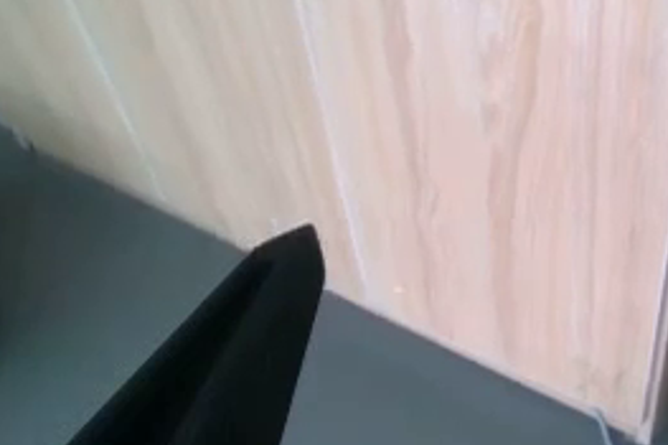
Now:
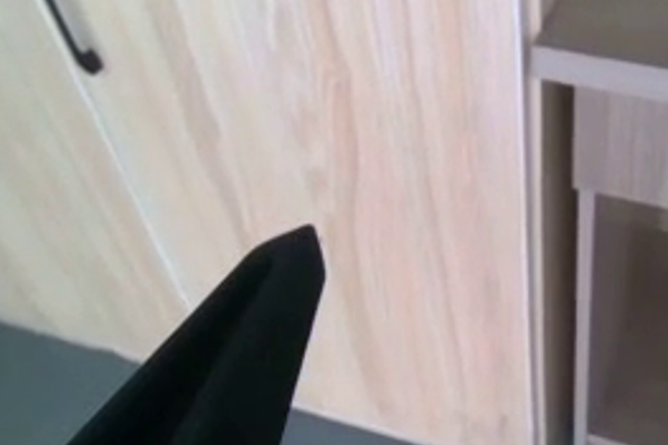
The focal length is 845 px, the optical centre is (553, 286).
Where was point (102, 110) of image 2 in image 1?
[313, 28]
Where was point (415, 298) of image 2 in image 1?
[560, 241]
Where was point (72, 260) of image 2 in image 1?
[256, 166]
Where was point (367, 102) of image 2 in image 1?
[552, 44]
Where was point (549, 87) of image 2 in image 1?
out of view
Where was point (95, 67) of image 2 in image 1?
out of view
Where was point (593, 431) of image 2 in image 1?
out of view
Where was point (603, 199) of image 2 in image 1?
out of view
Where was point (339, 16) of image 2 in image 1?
out of view
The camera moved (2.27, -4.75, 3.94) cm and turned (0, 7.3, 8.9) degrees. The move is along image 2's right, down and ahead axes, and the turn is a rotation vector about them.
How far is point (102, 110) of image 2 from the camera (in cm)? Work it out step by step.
Same point in image 1: (313, 28)
Lens distortion: small
Without the rotation = (313, 28) rotated by (0, -7.3, -8.9) degrees = (152, 66)
Shift in x = 152 - 102 = 50 px
Pixels from centre = 152 - 553 = -401 px
Depth = (focal length * move right - pixels from centre * move ahead) / shift = (845 * 2.27 - (-401) * 3.94) / 50 = (1918.15 - (-1579.94)) / 50 = 3498.09 / 50 = 70.0 cm
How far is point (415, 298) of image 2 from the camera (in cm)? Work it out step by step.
Same point in image 1: (560, 241)
Lens distortion: small
Without the rotation = (560, 241) rotated by (0, -7.3, -8.9) degrees = (445, 249)
Shift in y = 249 - 298 = -49 px
Pixels from centre = 249 - 286 = -37 px
Depth = (focal length * move down - pixels from centre * move ahead) / shift = (845 * (-4.75) - (-37) * 3.94) / (-49) = (-4013.75 - (-145.78)) / (-49) = -3867.97 / (-49) = 78.9 cm
